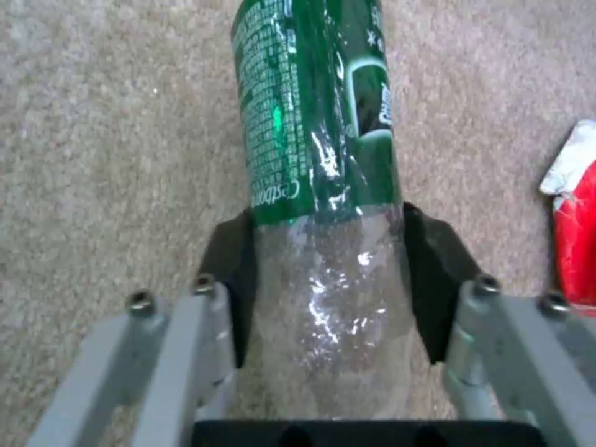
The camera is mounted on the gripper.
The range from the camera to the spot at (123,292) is 12.4 centimeters.
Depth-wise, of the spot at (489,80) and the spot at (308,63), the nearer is the spot at (308,63).
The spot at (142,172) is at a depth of 13.3 centimeters.
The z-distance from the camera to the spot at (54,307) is 11.7 centimeters.
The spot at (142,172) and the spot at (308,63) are 8.3 centimeters apart.
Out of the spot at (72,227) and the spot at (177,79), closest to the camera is the spot at (72,227).
